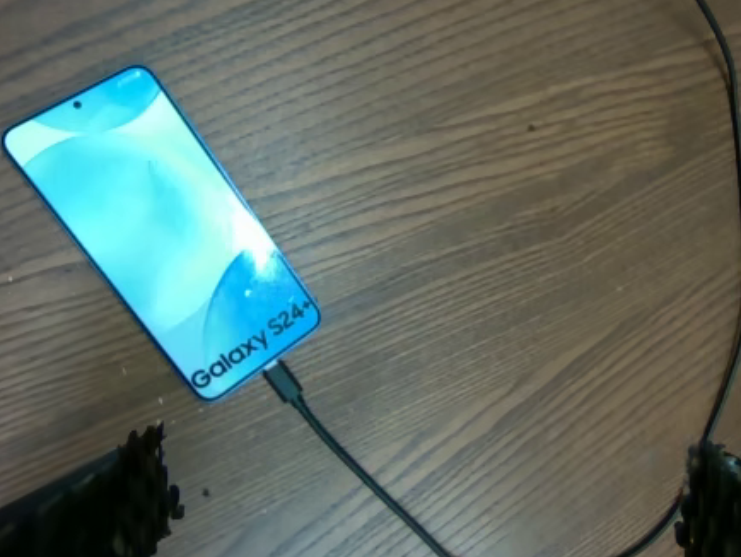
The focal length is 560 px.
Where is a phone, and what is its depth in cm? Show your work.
Pixel: (113, 158)
Edge pixels: (68, 98), (265, 366)
Size in pixels = √((265 - 68)² + (366 - 98)²) = 333 px
True size ≈ 15.7 cm
Distance from the camera = focal length · true size / size in pixels = 560 · 15.7 / 333 = 26.4 cm
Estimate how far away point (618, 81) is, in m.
0.377
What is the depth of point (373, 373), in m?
0.316
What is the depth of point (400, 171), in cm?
32.2
